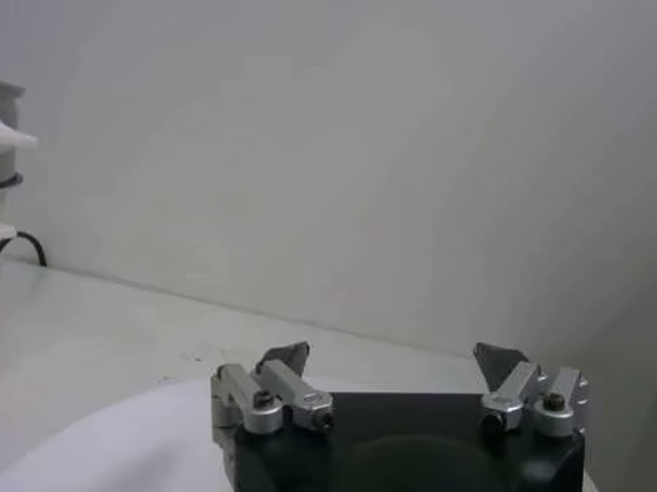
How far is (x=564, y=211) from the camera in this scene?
50.5 cm

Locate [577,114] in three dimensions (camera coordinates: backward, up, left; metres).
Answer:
(-0.483, 0.154, -0.290)

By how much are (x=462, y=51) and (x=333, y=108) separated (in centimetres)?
16.3

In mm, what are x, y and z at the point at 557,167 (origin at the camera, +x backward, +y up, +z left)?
(-497, 94, -273)

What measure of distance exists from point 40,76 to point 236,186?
28.5 cm

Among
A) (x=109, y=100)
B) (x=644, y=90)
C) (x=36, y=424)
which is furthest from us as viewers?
(x=109, y=100)

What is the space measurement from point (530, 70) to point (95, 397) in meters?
0.541

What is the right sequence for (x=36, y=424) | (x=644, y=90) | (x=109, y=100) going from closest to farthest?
1. (x=36, y=424)
2. (x=644, y=90)
3. (x=109, y=100)

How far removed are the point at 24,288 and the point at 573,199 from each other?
2.151ft

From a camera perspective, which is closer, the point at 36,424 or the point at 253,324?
the point at 36,424

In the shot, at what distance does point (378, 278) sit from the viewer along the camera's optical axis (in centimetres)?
55.2

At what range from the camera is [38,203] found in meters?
0.608

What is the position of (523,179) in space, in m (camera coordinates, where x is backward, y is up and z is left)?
(-0.505, 0.080, -0.235)

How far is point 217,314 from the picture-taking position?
1.839 ft

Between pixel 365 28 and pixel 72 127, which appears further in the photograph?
pixel 72 127

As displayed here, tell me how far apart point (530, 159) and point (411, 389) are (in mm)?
301

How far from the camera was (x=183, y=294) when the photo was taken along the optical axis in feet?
1.952

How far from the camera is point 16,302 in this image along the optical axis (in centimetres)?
50.6

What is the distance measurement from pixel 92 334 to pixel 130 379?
94mm

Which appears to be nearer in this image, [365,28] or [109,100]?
[365,28]

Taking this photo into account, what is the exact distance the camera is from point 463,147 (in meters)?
0.510

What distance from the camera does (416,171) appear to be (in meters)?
0.523

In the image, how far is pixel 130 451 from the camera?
29.5 centimetres
